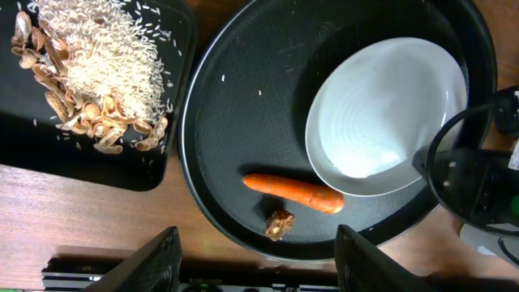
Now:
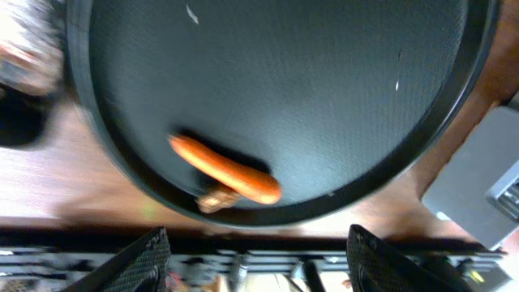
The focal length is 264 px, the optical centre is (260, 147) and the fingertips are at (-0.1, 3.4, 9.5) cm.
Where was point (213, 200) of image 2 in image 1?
[274, 228]
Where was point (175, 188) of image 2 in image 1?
[237, 224]
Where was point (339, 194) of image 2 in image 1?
[378, 228]
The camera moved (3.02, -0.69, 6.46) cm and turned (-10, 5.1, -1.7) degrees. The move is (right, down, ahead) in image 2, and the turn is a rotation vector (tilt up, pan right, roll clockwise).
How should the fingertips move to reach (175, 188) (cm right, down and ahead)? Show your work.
Same point in image 1: (237, 224)
Lens distortion: small
Without the rotation = (237, 224) rotated by (10, -5.1, 1.7) degrees = (213, 176)
Parallax in x = 213 - 175 = 38 px
Pixels from centre = 213 - 260 = -47 px
Depth = (focal length × move right - pixels from centre × move ahead) / parallax = (264 × 3.02 - (-47) × 6.46) / 38 = (797.28 - (-303.62)) / 38 = 1100.9 / 38 = 29.0 cm
Right of the camera = (x - centre x) × depth / focal length = (175 - 260) × 29.0 / 264 = -9.3 cm
Down from the camera = (y - centre y) × depth / focal length = (188 - 147) × 29.0 / 264 = 4.5 cm
Offset = (right, down, depth) - fingertips = (-9.3, 4.5, 29.0) - (-0.1, 3.4, 9.5) = (-9.2, 1.1, 19.5) cm
Between the fingers? no
